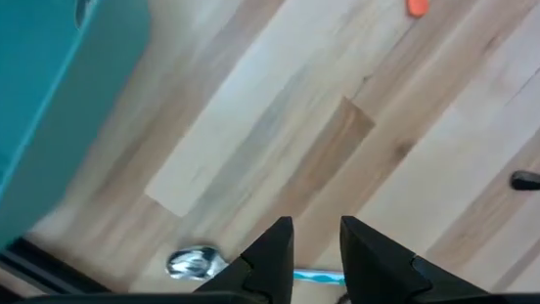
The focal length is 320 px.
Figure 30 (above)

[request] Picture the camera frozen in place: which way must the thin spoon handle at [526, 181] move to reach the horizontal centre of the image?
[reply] left
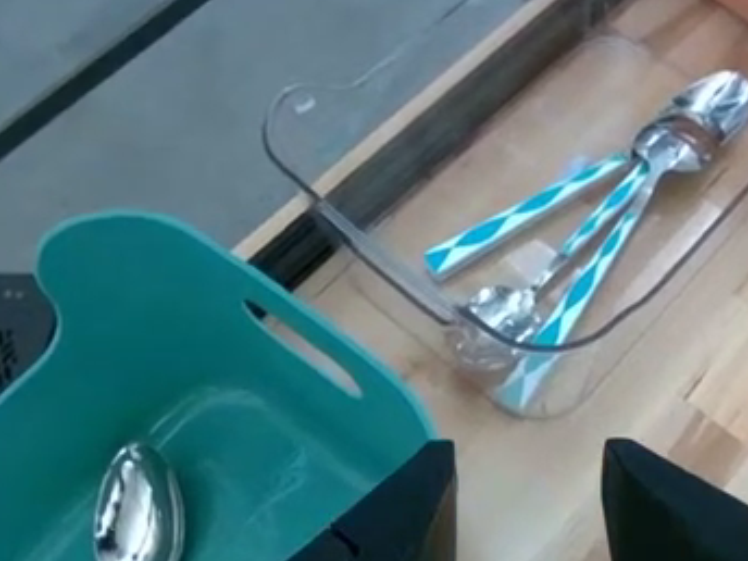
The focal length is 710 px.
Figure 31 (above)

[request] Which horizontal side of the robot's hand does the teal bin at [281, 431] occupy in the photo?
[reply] left
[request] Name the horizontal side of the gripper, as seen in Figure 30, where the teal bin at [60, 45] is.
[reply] left
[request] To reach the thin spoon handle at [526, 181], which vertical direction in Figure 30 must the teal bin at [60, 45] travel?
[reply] down
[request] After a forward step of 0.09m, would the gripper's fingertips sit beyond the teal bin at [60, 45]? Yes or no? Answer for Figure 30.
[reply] no
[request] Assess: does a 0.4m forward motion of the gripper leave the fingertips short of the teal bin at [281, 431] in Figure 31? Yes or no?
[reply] no
